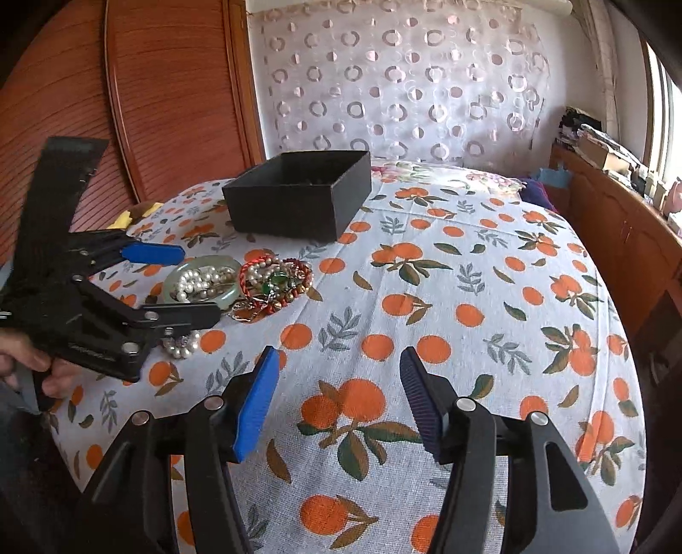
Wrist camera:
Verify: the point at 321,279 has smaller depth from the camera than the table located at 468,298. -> No.
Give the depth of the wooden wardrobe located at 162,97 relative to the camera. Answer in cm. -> 64.5 centimeters.
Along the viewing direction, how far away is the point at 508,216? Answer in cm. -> 26.2 centimeters.
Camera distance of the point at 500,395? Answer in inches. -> 4.7 inches.
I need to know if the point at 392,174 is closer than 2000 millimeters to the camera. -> Yes.
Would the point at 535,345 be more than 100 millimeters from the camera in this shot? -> Yes.
